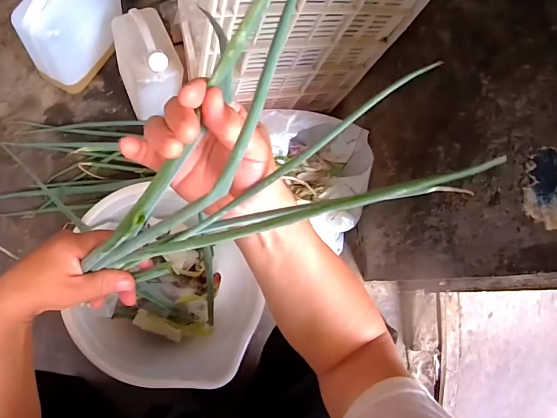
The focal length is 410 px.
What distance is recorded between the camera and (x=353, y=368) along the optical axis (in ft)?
1.17

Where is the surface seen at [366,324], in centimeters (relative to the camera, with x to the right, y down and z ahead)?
(8.8, 10.4, 37.2)

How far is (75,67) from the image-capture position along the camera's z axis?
0.64 meters

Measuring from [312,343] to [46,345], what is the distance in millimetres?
564

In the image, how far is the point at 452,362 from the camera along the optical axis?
0.93 meters

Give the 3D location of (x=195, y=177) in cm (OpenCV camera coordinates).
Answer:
(-6.2, -2.3, 30.3)

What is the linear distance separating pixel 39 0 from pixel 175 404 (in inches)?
26.80

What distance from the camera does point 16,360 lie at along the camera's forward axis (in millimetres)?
291

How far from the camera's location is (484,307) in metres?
0.97

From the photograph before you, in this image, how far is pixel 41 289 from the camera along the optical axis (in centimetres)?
28.6

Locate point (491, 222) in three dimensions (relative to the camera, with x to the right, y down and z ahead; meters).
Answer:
(0.299, 0.019, 0.512)

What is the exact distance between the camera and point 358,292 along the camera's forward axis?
0.37m

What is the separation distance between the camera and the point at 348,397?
339 millimetres

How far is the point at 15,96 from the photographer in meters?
0.72
